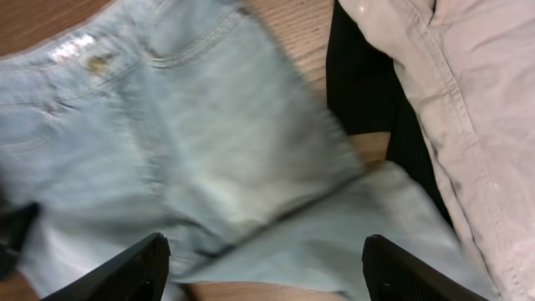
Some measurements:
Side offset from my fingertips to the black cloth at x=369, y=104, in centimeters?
9.3 cm right or so.
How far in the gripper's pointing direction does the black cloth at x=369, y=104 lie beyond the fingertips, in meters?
About 0.169 m along the axis.
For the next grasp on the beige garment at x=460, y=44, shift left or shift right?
For the beige garment at x=460, y=44, it's right.
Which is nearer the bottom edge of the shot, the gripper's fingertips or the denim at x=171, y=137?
The gripper's fingertips are nearer the bottom of the shot than the denim at x=171, y=137.
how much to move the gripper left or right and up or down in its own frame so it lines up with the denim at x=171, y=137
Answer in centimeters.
Move the gripper 10.5 cm left and 4.2 cm down.
